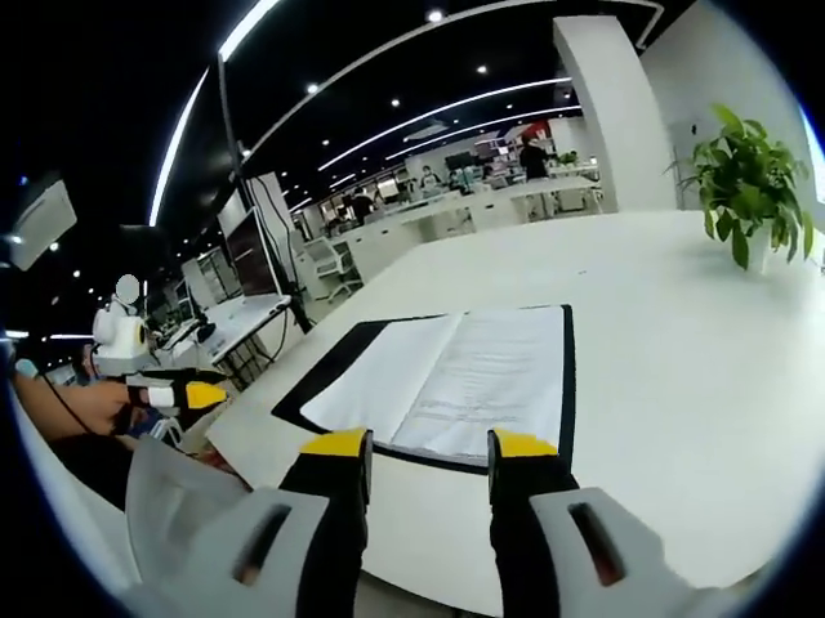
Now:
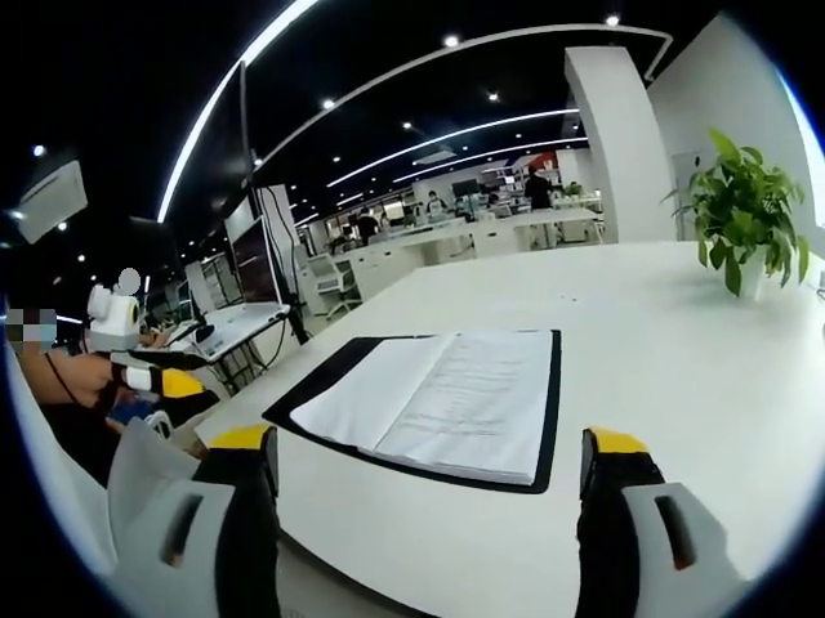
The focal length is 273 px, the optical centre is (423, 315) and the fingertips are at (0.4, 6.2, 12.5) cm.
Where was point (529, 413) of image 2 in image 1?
[546, 396]
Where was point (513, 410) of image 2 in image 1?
[531, 392]
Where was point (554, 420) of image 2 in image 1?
[572, 402]
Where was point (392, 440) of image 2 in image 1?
[409, 431]
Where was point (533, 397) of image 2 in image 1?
[549, 378]
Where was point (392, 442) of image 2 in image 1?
[409, 433]
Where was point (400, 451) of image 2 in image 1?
[418, 442]
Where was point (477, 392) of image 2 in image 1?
[492, 375]
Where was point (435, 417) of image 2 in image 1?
[451, 404]
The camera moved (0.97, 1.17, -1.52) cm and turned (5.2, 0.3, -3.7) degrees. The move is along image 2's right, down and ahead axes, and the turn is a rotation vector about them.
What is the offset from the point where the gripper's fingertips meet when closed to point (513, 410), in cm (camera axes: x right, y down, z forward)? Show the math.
Same point in image 1: (531, 392)
Lens distortion: small
Corrected for the turn = (531, 392) rotated by (-5.2, -0.3, 3.7) degrees = (527, 426)
Disparity in y = 426 − 410 = 16 px
Pixels from centre = 426 − 315 = 111 px
Depth = (focal length × move down − pixels from centre × move ahead) ÷ disparity = (273 × 1.17 − 111 × (-1.52)) ÷ 16 = (319.41 − (-168.72)) ÷ 16 = 488.13 ÷ 16 = 30.5 cm
Right of the camera ≈ 10.9 cm
Down from the camera ≈ 11.5 cm
From the fingertips = (right, down, depth) − fingertips = (10.9, 11.5, 30.5) − (0.4, 6.2, 12.5) = (10.5, 5.3, 18.0) cm
Between the fingers? no
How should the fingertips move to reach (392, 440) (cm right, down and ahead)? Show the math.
Same point in image 1: (409, 431)
Lens distortion: too large to triangulate
Depth by eye ≈ 30.1 cm
Right of the camera ≈ -3.8 cm
Down from the camera ≈ 15.1 cm
From the fingertips = (right, down, depth) − fingertips = (-3.8, 15.1, 30.1) − (0.4, 6.2, 12.5) = (-4.2, 8.9, 17.6) cm
Between the fingers? no
